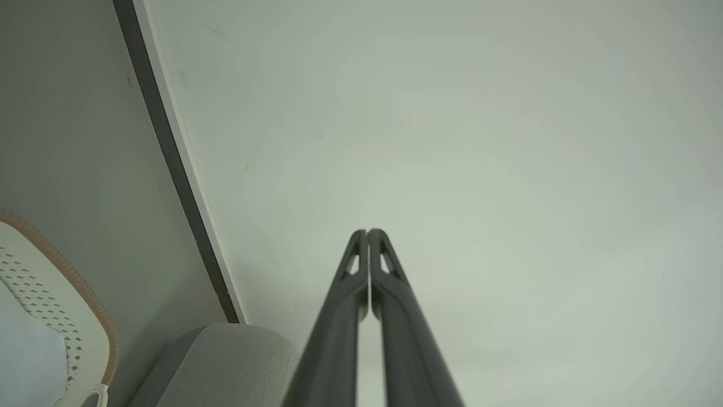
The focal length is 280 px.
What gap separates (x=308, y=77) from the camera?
56.0 centimetres

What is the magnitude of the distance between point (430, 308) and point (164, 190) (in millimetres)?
831

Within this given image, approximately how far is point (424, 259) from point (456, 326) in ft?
1.060

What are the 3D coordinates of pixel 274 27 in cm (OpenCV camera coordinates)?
(-16.5, -35.6, 51.6)

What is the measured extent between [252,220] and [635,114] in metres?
0.934

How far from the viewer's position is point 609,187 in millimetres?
654

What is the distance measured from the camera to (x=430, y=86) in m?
0.560

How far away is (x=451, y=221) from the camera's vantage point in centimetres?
72.5

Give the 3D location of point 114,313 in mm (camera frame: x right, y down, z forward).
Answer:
(-496, 199, 532)

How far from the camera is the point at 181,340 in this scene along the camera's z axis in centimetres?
64.7

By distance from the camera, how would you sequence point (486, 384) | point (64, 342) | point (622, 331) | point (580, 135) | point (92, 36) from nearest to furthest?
1. point (64, 342)
2. point (92, 36)
3. point (580, 135)
4. point (622, 331)
5. point (486, 384)

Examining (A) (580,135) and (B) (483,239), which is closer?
(A) (580,135)

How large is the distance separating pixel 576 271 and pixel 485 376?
0.587m

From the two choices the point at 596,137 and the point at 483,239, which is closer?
the point at 596,137

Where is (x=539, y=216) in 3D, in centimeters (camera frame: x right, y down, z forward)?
(45.9, 0.4, 70.5)

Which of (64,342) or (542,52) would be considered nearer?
(64,342)

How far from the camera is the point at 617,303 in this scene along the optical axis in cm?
85.6

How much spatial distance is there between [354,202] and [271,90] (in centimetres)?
31.5

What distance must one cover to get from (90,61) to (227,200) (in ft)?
1.222

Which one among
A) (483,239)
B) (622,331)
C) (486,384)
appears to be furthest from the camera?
(486,384)

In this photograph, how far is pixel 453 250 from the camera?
0.773 meters

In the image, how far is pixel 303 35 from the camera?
1.711ft

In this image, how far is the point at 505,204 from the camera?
0.693 metres
